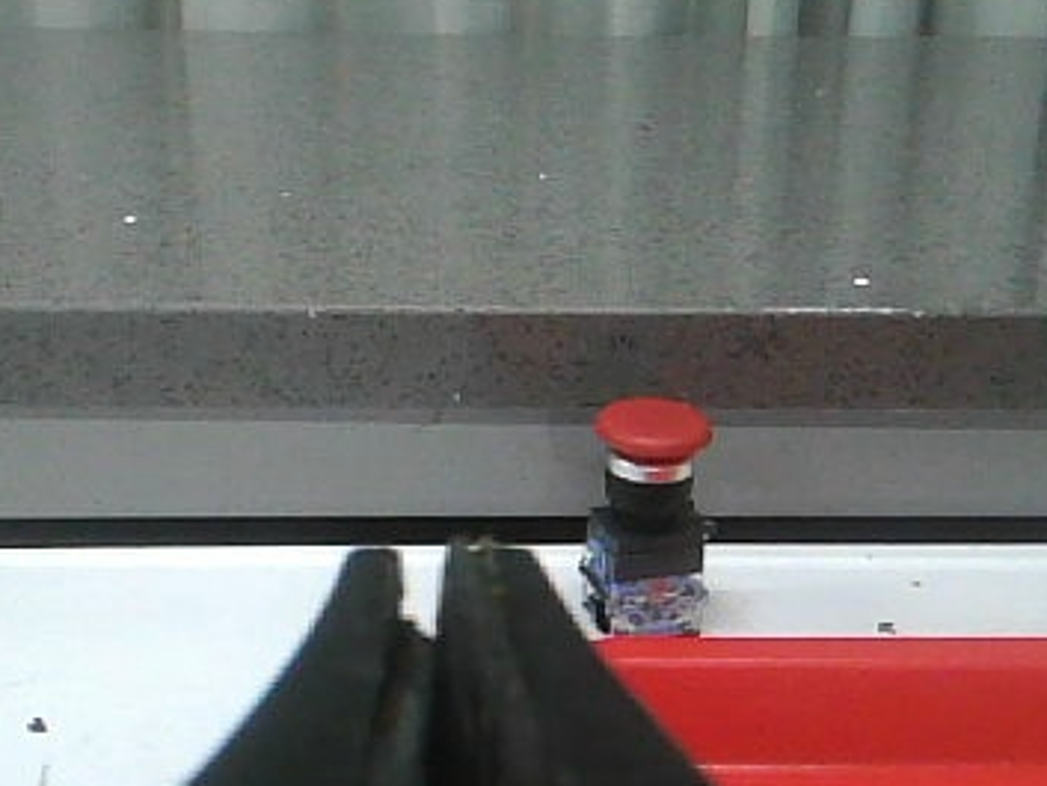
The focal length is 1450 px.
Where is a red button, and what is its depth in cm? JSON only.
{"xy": [645, 428], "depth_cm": 47.0}
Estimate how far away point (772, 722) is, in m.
0.420
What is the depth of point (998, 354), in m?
0.522
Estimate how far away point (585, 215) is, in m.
0.629
